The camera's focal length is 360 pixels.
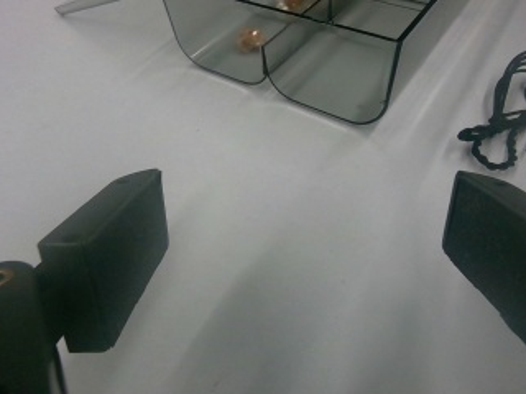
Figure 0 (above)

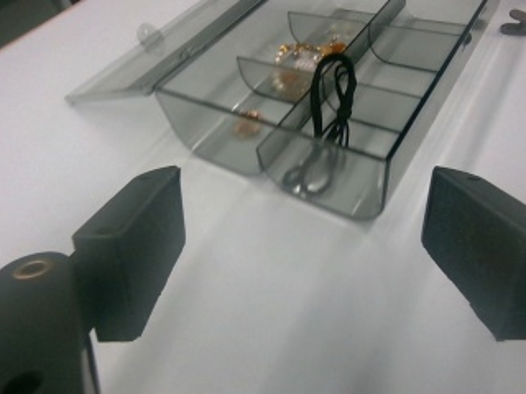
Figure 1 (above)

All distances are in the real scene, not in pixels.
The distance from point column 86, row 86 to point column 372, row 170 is 25.0 cm.
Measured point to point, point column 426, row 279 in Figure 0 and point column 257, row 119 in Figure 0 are 10.3 cm apart.
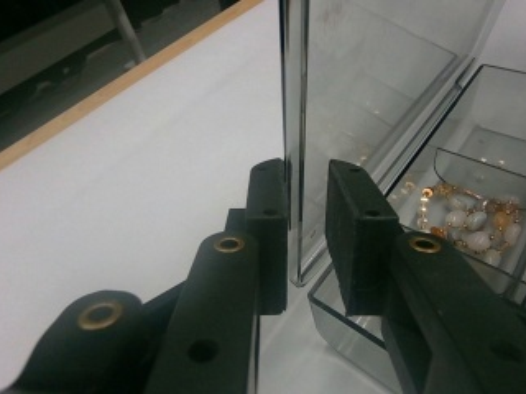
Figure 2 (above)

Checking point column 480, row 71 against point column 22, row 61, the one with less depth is point column 480, row 71.
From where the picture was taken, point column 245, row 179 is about 24.3 cm away.
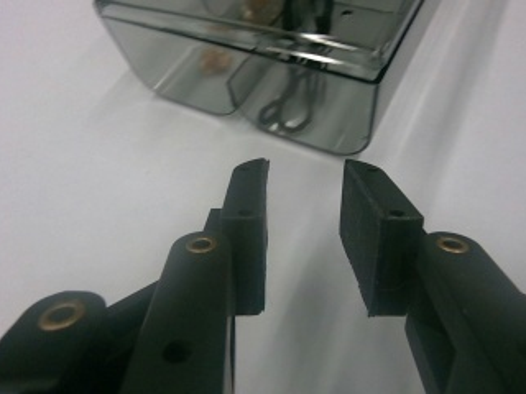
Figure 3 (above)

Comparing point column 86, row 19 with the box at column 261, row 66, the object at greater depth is point column 86, row 19.
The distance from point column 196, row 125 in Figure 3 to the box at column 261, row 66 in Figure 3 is 5.9 cm.
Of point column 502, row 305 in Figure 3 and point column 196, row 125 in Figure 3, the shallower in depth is point column 502, row 305 in Figure 3.
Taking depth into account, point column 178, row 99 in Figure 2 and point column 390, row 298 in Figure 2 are 29.5 cm apart.
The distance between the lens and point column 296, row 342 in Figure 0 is 10.7 cm.
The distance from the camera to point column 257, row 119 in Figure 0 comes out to 17.1 cm.
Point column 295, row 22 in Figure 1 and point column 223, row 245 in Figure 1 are 16.8 cm apart.
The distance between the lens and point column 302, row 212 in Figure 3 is 14.1 cm.
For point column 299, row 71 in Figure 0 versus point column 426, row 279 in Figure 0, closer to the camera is point column 426, row 279 in Figure 0.
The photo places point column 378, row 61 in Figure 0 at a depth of 12.8 cm.
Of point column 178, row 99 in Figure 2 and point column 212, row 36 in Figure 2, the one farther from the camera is point column 212, row 36 in Figure 2.
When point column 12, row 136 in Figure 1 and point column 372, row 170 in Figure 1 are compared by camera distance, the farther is point column 12, row 136 in Figure 1.
